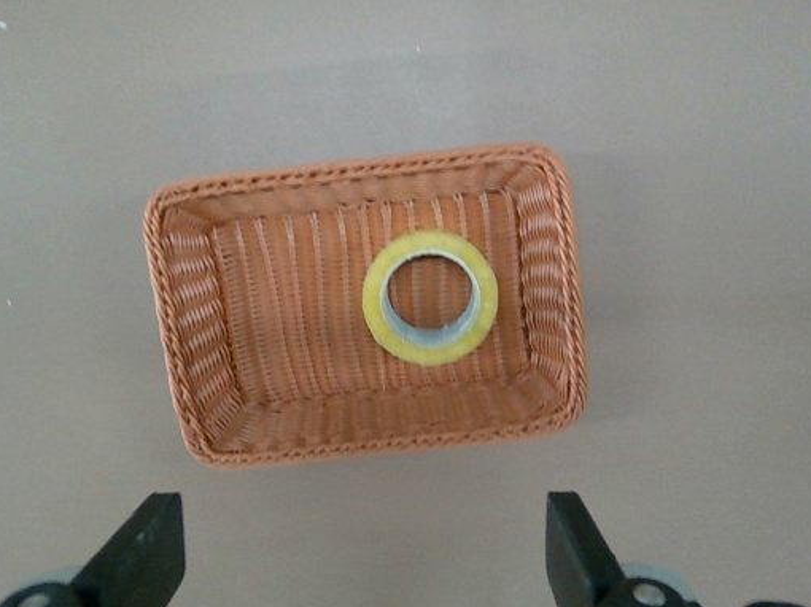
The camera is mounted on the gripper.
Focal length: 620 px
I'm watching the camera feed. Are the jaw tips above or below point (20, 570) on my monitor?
In the camera image, the jaw tips are above point (20, 570).
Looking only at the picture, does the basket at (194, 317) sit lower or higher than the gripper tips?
In the picture, the basket at (194, 317) appears higher than the gripper tips.
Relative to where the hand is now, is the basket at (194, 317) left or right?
left
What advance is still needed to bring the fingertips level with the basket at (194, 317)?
That'd be 13.6 in.
